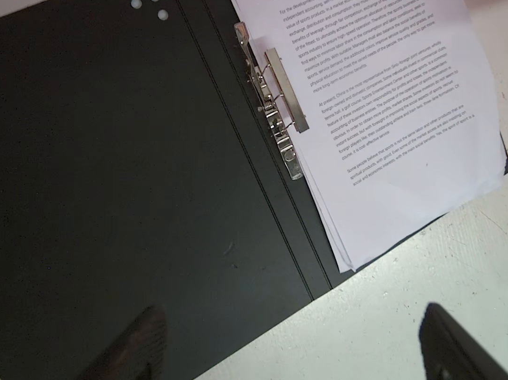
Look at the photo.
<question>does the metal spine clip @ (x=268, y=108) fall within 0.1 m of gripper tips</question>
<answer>No</answer>
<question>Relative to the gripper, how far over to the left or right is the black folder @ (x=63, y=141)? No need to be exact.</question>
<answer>Left 0.17 m</answer>
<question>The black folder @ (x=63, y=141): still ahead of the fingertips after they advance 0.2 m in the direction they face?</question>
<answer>No</answer>
